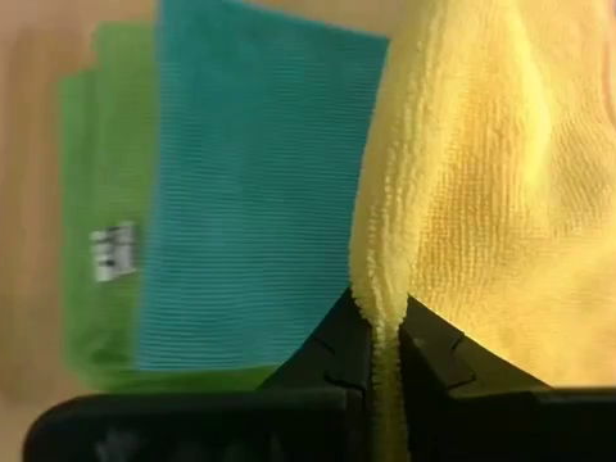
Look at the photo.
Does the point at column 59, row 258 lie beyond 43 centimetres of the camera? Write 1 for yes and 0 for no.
0
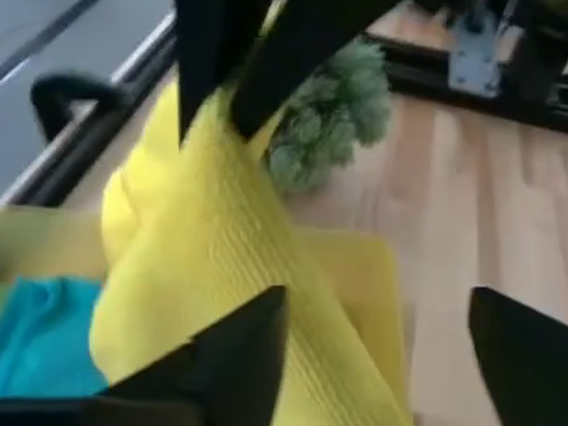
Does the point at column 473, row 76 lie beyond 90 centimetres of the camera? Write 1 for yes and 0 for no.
0
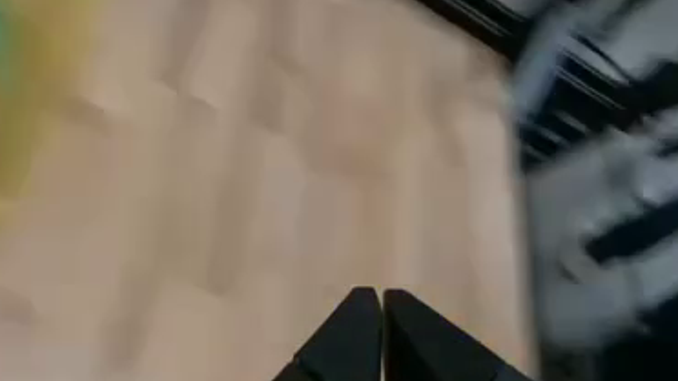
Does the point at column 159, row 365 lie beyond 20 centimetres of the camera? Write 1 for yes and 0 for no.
1
